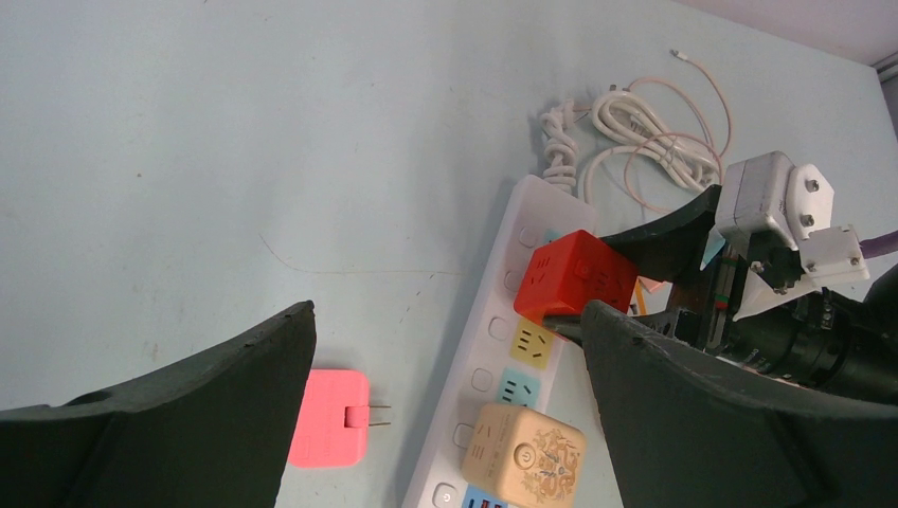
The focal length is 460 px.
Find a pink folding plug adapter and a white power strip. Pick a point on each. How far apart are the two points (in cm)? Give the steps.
Pink folding plug adapter: at (328, 445), depth ≈ 31.1 cm
White power strip: at (503, 369), depth ≈ 35.2 cm
Difference across the image ≈ 13.1 cm
Depth difference = 35.2 - 31.1 = 4.1 cm
Distance = √(difference across the image² + depth difference²) = √(13.1² + 4.1²) = 13.7 cm
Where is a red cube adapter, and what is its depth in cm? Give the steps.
Location: (578, 270)
Edges: (522, 282), (634, 266)
Span in pixels = √((634 - 522)² + (282 - 266)²) = 113 px
Actual span ≈ 8.2 cm
Distance from the camera = focal length · actual span / span in pixels = 460 · 8.2 / 113 = 33.4 cm
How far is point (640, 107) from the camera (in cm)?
46.3
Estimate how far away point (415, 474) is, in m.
0.324
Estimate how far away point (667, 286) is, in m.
0.461
